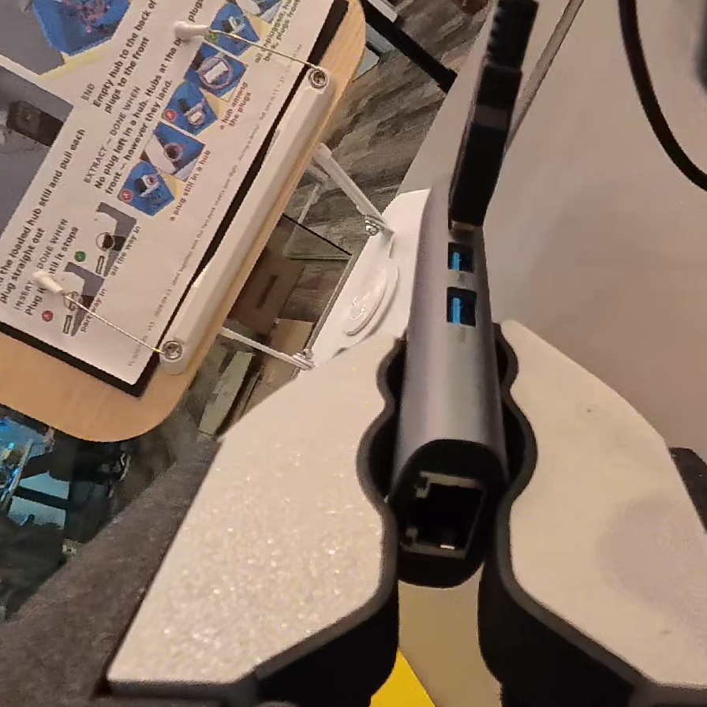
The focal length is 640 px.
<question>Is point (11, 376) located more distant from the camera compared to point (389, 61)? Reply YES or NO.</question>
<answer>NO</answer>
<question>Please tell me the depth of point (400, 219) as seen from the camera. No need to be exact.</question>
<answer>~0.6 metres</answer>
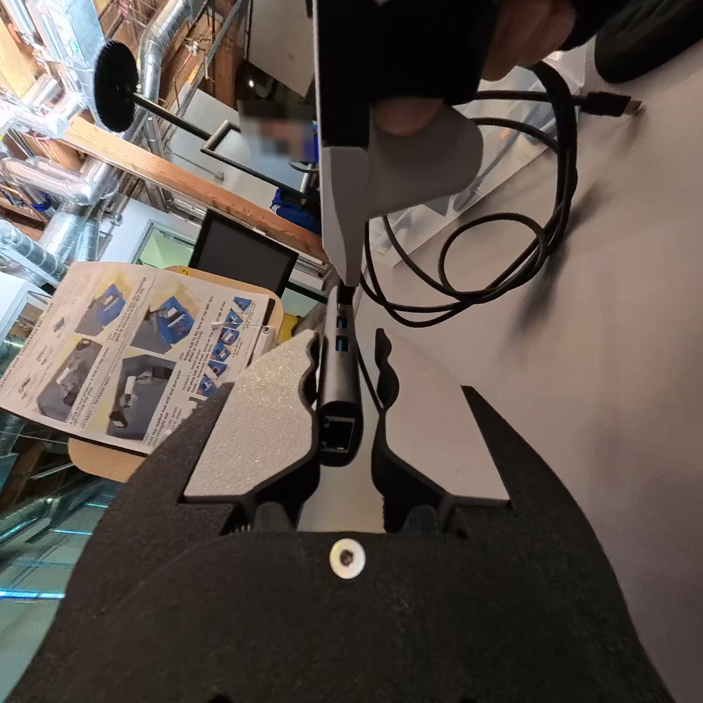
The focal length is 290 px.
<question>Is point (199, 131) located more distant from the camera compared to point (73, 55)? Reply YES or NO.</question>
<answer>NO</answer>
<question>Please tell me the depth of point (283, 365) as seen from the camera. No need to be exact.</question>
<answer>~0.1 metres</answer>
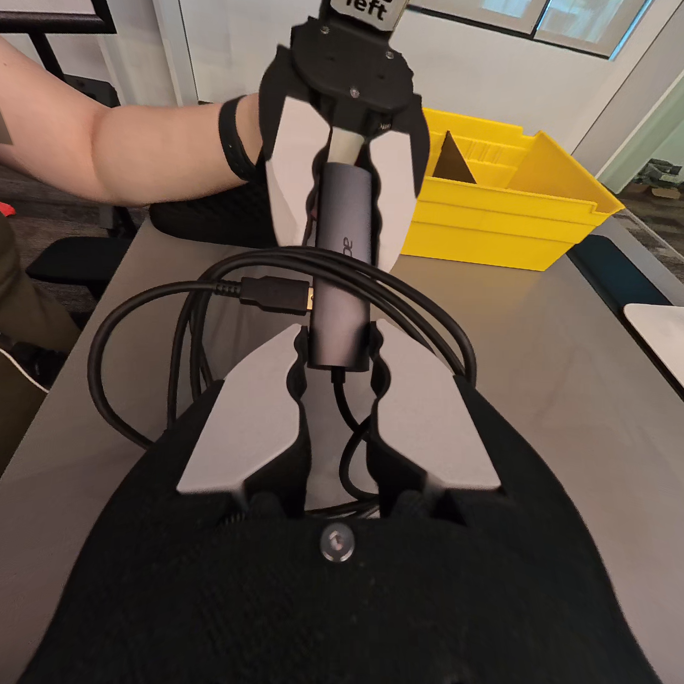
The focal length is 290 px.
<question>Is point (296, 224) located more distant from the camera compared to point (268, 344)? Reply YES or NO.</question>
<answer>YES</answer>
